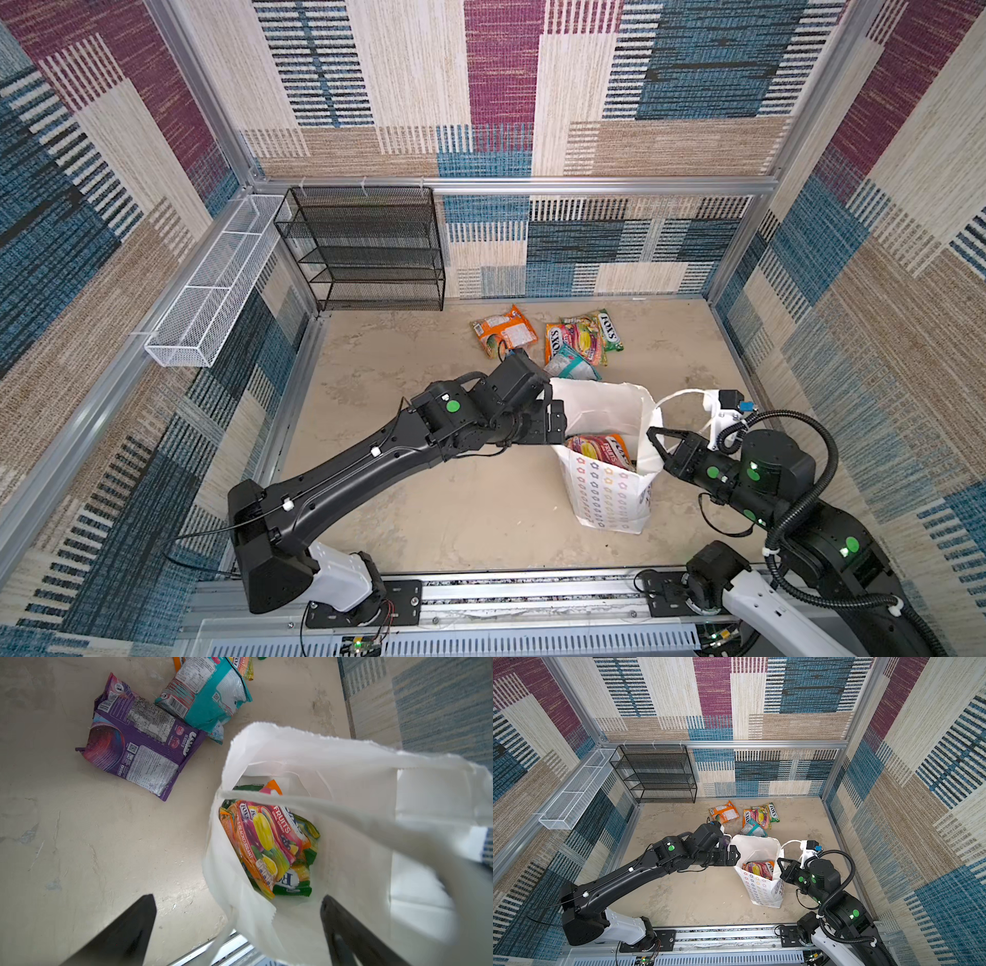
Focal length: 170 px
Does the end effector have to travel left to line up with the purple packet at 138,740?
yep

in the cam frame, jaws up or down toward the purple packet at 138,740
up

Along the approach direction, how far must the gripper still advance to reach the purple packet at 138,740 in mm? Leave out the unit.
214

